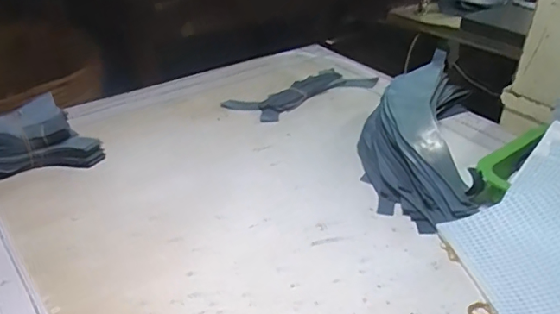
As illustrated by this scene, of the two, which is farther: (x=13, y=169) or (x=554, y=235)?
(x=13, y=169)

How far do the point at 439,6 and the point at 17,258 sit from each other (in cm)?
87.4

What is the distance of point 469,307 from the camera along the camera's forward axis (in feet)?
1.546

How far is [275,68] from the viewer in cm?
94.4

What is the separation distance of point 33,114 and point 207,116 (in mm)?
241

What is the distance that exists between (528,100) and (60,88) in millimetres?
1228

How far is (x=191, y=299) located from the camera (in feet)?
1.560

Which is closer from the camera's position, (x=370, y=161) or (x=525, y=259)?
(x=525, y=259)

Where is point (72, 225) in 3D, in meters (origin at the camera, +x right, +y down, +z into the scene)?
(-0.229, 0.076, 0.555)

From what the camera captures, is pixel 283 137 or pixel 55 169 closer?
pixel 55 169

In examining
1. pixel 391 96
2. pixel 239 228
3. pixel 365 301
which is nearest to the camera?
pixel 365 301

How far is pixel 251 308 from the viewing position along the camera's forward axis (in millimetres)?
470

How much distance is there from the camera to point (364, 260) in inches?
20.64

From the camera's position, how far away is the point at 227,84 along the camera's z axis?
2.883ft

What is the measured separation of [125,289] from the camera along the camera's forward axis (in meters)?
0.484

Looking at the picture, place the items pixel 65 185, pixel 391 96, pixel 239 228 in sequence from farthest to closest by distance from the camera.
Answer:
pixel 391 96
pixel 65 185
pixel 239 228

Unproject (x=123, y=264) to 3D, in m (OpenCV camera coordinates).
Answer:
(-0.158, 0.109, 0.509)

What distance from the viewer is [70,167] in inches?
25.16

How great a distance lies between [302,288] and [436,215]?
184mm

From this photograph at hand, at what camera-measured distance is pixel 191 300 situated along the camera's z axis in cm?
47.4

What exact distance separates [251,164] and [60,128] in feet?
0.781

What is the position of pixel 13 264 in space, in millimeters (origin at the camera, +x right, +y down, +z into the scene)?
(-263, 106, 497)
